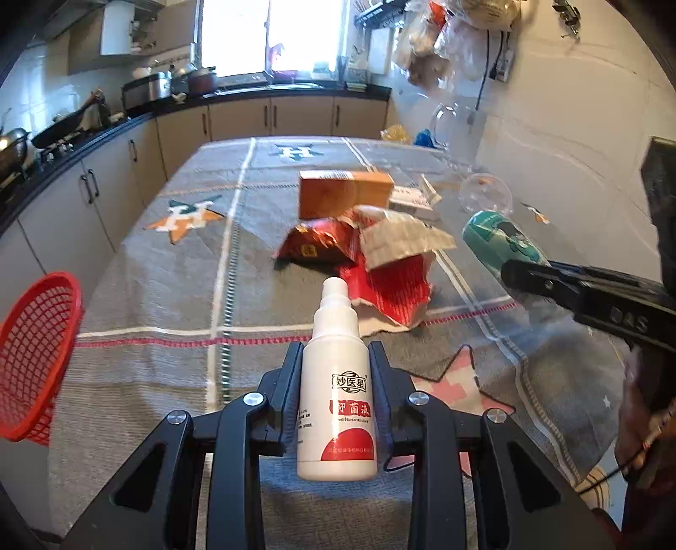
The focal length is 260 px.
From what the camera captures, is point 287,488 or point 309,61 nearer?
point 287,488

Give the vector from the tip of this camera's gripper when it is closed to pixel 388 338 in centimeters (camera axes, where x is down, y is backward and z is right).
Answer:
(0.5, -4.5, 3.6)

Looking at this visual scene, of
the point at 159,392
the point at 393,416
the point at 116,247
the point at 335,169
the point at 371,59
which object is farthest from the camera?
the point at 371,59

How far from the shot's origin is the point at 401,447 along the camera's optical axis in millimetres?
65

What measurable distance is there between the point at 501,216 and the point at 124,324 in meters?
0.297

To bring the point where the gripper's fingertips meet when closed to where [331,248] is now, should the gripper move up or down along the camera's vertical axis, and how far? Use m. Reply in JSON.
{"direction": "up", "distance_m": 0.060}

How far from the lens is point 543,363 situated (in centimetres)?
16.0

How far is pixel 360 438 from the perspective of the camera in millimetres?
77

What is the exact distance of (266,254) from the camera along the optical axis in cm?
22.6

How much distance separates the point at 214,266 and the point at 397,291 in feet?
0.506

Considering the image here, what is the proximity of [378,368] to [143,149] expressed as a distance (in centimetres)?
158.9

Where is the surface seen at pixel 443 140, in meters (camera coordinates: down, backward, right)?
(-0.328, -0.505, 0.249)

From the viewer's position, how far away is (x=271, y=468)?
0.105m

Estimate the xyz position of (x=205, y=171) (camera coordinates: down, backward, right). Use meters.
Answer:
(-0.180, -0.361, -0.215)

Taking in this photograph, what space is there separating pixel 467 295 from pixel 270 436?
0.206m

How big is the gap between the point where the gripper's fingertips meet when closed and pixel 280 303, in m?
0.074

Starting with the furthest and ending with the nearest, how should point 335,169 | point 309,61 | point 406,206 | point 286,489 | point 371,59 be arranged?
point 309,61
point 371,59
point 335,169
point 406,206
point 286,489

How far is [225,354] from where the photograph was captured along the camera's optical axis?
0.152 metres

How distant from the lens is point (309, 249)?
206 millimetres

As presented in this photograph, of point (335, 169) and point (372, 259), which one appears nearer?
point (372, 259)

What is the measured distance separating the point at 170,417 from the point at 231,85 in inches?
84.80

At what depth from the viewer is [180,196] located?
298 millimetres

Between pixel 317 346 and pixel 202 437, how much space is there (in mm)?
58

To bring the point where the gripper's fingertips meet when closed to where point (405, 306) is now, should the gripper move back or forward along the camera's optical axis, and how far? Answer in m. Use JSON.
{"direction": "forward", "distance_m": 0.054}

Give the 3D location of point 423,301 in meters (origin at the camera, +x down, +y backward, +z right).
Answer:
(0.013, -0.166, 0.058)

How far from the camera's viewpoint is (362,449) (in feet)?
0.247

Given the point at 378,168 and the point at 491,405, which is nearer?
the point at 491,405
